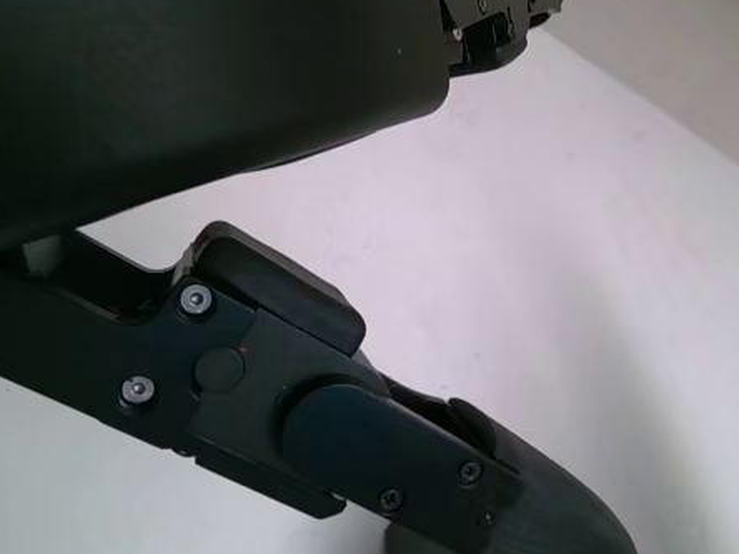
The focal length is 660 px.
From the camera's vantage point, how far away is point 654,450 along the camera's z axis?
34.2cm

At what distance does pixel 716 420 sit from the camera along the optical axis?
1.202 feet

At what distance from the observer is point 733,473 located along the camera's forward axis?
356 mm

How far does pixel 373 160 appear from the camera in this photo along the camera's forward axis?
0.33 m
